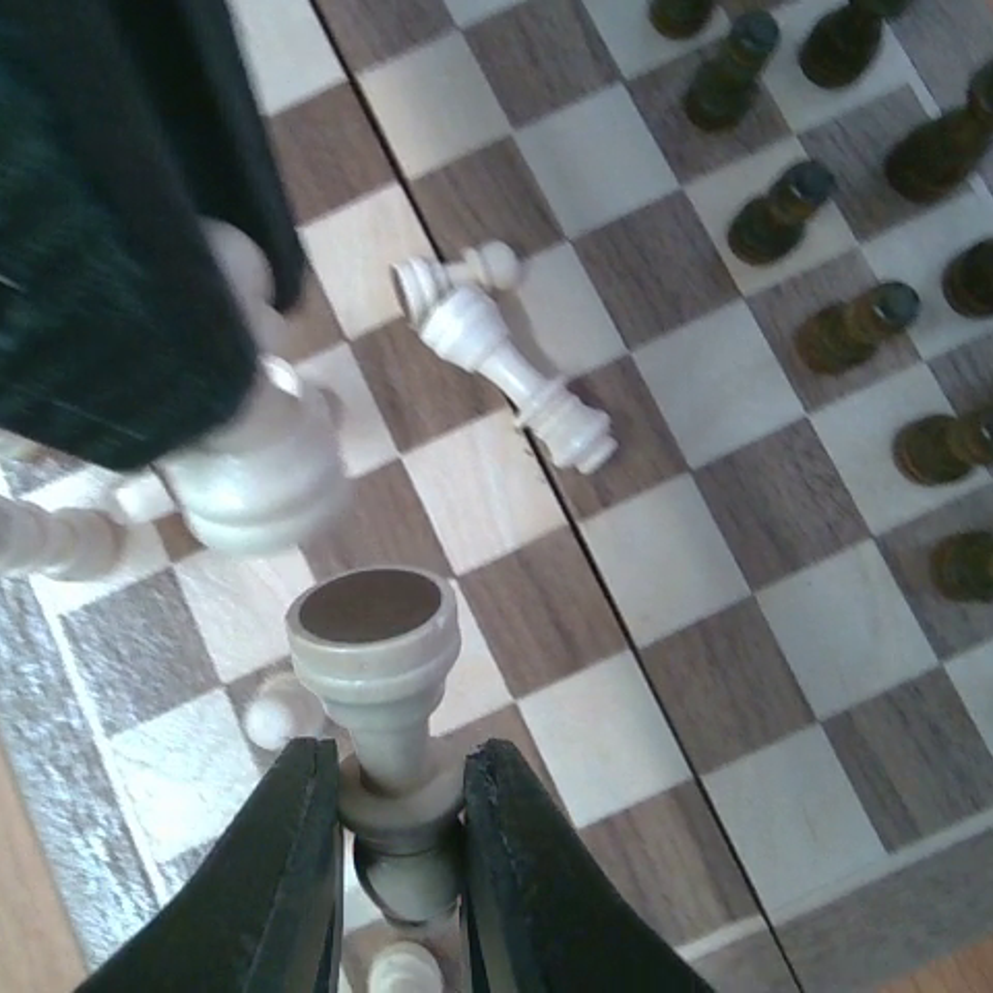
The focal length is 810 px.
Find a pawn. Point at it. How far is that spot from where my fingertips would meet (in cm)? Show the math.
Where the fingertips would meet: at (398, 782), depth ≈ 9.5 cm
Pawn: at (768, 228), depth ≈ 17.5 cm
Ahead = object depth − fingertip depth = 17.5 − 9.5 = 8.0 cm
Right of the fingertips ≈ 8.1 cm
Down from the fingertips ≈ -9.2 cm
Total distance = √(ahead² + right² + down²) = √(8.0² + 8.1² + (-9.2)²) = 14.6 cm
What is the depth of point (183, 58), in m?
0.058
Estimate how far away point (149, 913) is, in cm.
18.3
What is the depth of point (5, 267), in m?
0.050
